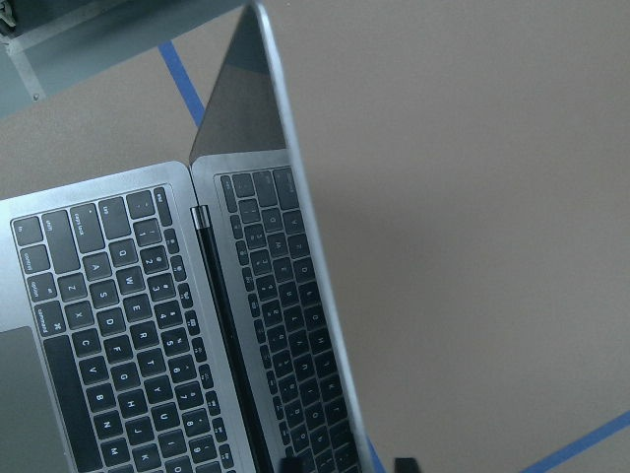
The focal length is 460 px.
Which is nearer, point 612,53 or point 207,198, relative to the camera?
point 207,198

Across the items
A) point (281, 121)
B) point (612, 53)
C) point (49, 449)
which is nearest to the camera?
point (281, 121)

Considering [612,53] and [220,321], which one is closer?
[220,321]

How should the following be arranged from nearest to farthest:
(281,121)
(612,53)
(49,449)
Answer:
1. (281,121)
2. (49,449)
3. (612,53)

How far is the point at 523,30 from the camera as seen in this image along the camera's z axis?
341mm

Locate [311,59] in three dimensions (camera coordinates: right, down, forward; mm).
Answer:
(-3, -130, 331)

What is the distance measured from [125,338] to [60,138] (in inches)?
5.71

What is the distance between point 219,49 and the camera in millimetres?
326

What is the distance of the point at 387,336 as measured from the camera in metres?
0.338

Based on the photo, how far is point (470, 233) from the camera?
341 mm

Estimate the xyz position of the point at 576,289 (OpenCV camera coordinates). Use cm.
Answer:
(19.9, 3.9, 34.7)

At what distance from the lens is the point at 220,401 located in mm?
316

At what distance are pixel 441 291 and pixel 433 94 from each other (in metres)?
0.146

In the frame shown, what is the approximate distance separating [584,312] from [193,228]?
29.8cm

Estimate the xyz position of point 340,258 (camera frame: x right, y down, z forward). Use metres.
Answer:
(0.018, 0.015, 0.335)

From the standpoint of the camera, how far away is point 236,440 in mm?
316

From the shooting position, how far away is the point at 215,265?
1.042ft

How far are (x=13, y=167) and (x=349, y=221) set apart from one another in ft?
0.776

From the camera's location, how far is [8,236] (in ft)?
0.994

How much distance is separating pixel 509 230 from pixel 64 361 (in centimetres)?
32.8

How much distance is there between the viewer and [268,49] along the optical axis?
0.393 ft

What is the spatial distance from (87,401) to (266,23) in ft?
0.940

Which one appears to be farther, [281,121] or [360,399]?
[360,399]
